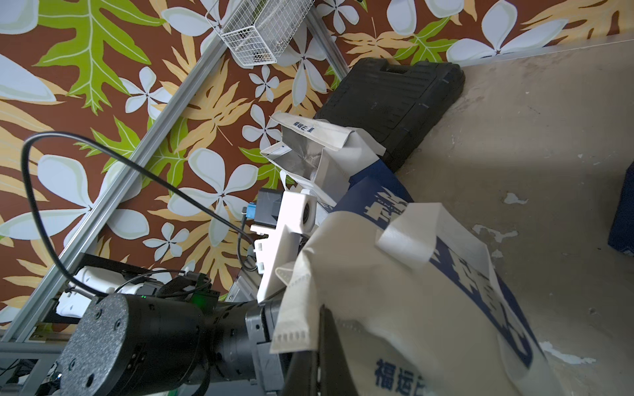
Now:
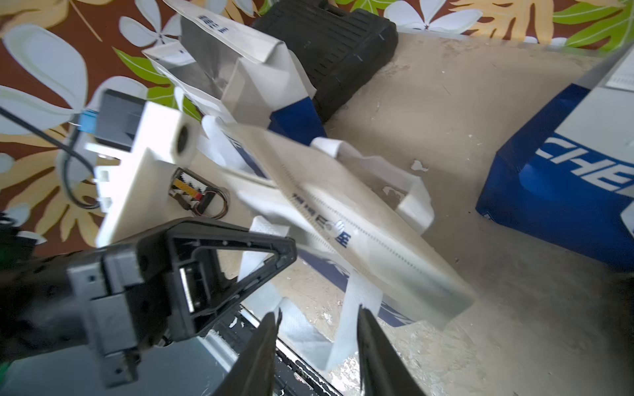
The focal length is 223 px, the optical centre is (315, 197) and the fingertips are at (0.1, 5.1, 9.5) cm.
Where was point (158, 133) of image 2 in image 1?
[291, 213]
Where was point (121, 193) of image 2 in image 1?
[270, 258]
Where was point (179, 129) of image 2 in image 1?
[304, 206]
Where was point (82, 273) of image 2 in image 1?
[252, 322]
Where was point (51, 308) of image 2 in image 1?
[232, 346]
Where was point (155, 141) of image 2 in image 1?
[289, 219]
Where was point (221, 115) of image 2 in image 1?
[313, 189]
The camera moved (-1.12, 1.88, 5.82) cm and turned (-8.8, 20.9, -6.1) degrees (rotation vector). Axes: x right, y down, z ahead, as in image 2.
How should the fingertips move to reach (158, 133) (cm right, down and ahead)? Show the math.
Same point in image 1: (291, 213)
Lens distortion: small, but non-square pixels can throw off triangulation
Estimated depth ≈ 13.4 cm
Right of the camera ≈ -9.5 cm
Down from the camera ≈ -3.6 cm
Offset = (right, down, depth) - fingertips = (-9.5, -3.6, 13.4) - (0.1, 5.1, 9.5) = (-9.6, -8.7, 3.9) cm
Between the fingers? no
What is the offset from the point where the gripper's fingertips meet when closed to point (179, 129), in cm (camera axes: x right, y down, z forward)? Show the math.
Same point in image 1: (304, 206)
Lens distortion: small, but non-square pixels can throw off triangulation
Estimated depth ≈ 14.1 cm
Right of the camera ≈ -8.6 cm
Down from the camera ≈ -4.0 cm
Offset = (right, down, depth) - fingertips = (-8.6, -4.0, 14.1) - (0.1, 5.1, 9.5) = (-8.7, -9.1, 4.6) cm
Between the fingers? no
